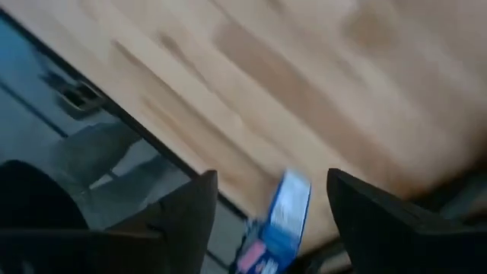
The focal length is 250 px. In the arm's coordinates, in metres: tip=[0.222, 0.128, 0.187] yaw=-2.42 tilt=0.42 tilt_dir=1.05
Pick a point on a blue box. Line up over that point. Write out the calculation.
Blue box: pixel (285, 209)
Spot straight below the gripper: (327, 76)
Offset right in the image: about -0.019 m
Offset up in the image: about -0.139 m
Image right, in the arm's axes = (cos(yaw), sin(yaw)) = (cos(-2.42), sin(-2.42)) = (-0.751, -0.661)
Image up, in the arm's axes = (-sin(yaw), cos(yaw)) = (0.661, -0.751)
Move = offset right * image right + offset up * image up = -0.019 * (-0.751, -0.661) + (-0.139) * (0.661, -0.751) = (-0.078, 0.117) m
Target = tip + move = (0.222, 0.128) + (-0.078, 0.117) = (0.144, 0.245) m
Length of the move = sqrt((-0.078)^2 + 0.117^2) = 0.141 m
Lined up before moving (within 0.02 m)? 0.141 >= 0.02, so no
